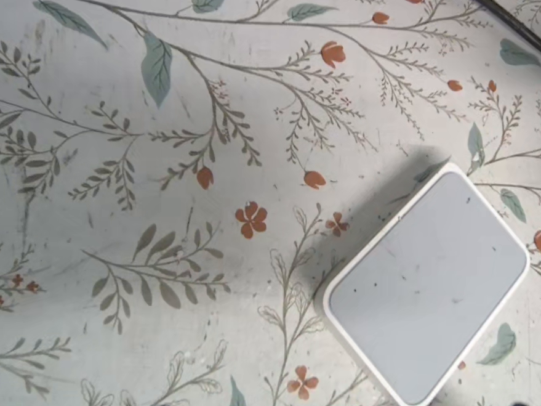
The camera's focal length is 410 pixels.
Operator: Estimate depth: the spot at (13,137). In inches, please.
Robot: The depth is 8.6 inches.
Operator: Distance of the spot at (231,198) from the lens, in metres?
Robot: It's about 0.221 metres away.
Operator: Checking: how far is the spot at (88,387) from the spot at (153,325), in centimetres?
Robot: Around 3.4 centimetres, point to point.
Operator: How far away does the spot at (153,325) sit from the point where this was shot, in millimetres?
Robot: It's 206 millimetres away.
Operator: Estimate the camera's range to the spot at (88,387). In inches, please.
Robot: Estimated at 7.8 inches.
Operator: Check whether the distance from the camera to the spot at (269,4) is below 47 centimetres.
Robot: Yep.
